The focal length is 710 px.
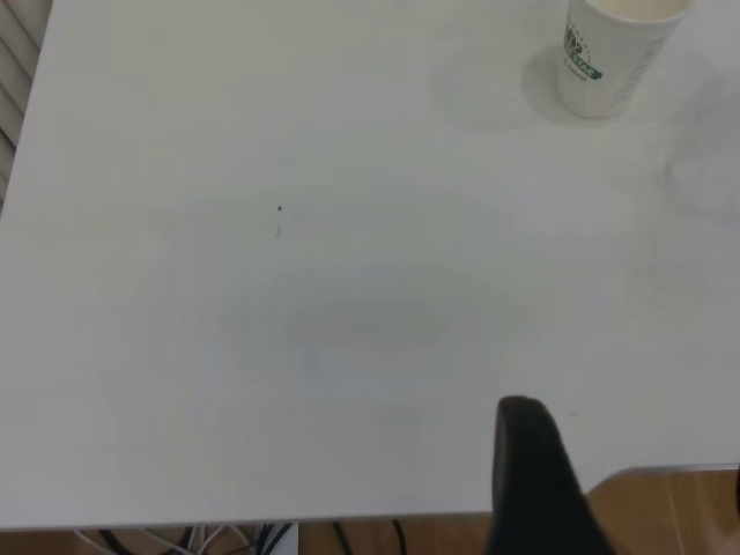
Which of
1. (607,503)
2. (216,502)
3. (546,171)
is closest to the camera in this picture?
(216,502)

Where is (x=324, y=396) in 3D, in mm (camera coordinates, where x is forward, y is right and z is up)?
(487, -37, -76)

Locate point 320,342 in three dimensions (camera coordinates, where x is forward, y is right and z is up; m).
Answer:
(0.505, -0.041, -0.041)

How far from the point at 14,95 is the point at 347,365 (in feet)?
1.81

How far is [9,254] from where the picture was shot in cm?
54.8

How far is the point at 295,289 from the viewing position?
0.53 metres

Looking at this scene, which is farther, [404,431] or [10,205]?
[10,205]

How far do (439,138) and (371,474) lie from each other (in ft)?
0.91

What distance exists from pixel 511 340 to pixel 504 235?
0.283 feet

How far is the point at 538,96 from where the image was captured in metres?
0.60

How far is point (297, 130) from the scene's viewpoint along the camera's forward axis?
23.31 inches

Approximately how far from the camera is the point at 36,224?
22.02 inches

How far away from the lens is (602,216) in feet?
1.78

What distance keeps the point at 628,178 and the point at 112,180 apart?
0.41m

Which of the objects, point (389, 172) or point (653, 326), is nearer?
point (653, 326)

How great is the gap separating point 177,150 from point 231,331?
0.17 m

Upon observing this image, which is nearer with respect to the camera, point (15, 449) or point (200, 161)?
point (15, 449)

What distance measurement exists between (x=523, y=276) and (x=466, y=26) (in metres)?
0.26

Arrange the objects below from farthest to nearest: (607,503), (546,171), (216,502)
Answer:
(607,503), (546,171), (216,502)

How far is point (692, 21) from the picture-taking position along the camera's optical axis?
2.054 ft

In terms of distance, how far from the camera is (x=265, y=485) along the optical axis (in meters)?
0.46

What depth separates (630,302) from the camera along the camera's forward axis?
0.51 m

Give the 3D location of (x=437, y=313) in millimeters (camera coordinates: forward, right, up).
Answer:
(511, 43, -20)
